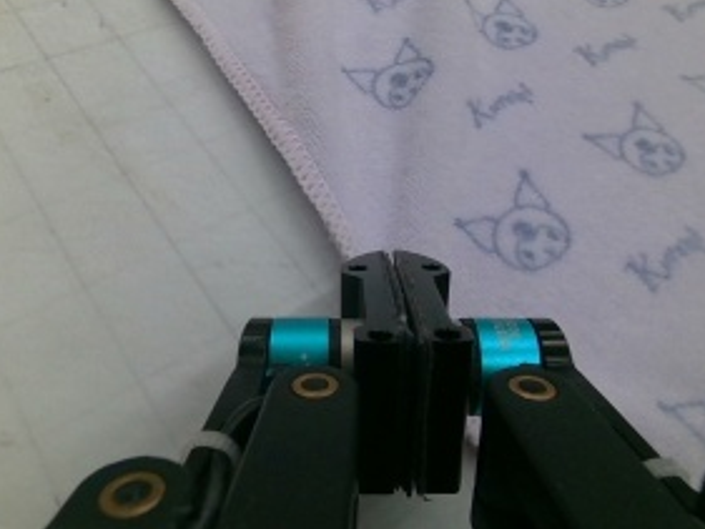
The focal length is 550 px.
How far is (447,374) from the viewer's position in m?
0.076

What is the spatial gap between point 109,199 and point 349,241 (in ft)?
0.187

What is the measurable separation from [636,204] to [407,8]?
9.5 centimetres

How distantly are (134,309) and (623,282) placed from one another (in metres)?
0.107

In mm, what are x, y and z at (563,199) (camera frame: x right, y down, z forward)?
(54, -17, 142)

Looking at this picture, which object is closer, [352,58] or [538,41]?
[352,58]

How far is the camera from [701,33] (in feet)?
0.670

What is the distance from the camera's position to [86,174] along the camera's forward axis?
12.7 centimetres

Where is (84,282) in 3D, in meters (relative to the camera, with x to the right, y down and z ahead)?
(-0.056, 0.004, 0.112)

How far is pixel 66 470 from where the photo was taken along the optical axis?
92 millimetres

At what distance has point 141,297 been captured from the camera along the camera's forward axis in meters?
0.112

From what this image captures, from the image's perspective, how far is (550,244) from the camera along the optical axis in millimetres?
130

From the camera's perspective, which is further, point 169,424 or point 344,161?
point 344,161

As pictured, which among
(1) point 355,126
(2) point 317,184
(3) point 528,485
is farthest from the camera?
(1) point 355,126

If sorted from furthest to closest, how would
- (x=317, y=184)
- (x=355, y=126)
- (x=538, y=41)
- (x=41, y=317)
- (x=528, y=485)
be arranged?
1. (x=538, y=41)
2. (x=355, y=126)
3. (x=317, y=184)
4. (x=41, y=317)
5. (x=528, y=485)

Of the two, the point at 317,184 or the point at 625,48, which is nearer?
the point at 317,184

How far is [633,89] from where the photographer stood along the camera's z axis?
18.0 centimetres

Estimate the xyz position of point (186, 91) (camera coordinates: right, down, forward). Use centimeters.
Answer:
(-4.5, -4.7, 14.8)

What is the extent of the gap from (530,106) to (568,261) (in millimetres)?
63

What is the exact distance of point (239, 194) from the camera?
0.132 metres

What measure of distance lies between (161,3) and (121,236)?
0.089m

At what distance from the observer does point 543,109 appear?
16.7cm

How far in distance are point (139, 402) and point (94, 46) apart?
10.6 cm
